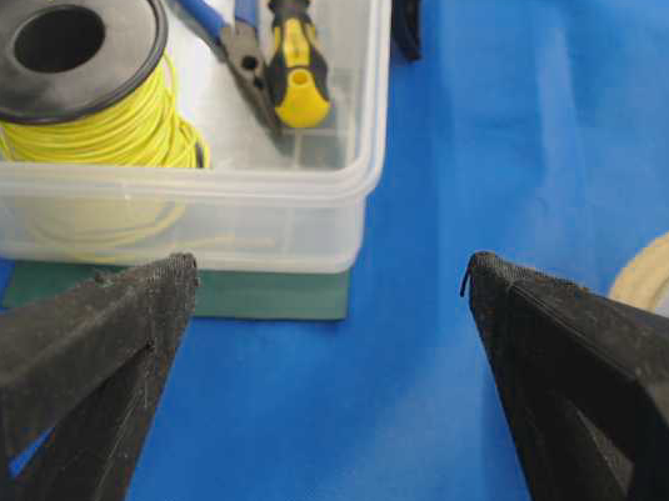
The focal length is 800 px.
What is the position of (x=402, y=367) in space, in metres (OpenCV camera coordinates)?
(0.027, 0.048, 0.323)

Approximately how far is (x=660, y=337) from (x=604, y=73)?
328 mm

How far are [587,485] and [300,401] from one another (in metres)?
0.201

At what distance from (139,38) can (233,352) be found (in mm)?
130

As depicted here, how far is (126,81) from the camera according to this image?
0.935 feet

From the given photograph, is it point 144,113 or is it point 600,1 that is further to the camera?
point 600,1

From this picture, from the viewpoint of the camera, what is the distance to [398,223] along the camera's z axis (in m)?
0.359

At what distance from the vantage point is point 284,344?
0.329 metres

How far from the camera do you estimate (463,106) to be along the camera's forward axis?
394mm

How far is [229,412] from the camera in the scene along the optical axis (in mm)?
314

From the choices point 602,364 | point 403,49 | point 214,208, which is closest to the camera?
point 602,364

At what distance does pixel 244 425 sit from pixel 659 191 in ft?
0.705

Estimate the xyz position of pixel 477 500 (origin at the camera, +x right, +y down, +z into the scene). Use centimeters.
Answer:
(5.3, 9.2, 29.5)

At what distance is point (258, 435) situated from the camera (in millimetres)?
309

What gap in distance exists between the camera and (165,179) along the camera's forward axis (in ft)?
0.925

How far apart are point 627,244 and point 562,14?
0.145 meters

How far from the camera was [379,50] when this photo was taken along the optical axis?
12.24 inches

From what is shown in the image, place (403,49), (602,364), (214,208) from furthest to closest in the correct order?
(403,49), (214,208), (602,364)

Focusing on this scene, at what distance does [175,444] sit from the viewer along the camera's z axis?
0.308 metres

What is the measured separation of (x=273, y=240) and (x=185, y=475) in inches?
3.79

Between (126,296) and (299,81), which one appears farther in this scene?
(299,81)

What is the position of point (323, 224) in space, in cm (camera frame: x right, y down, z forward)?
(-0.4, -1.0, 30.2)
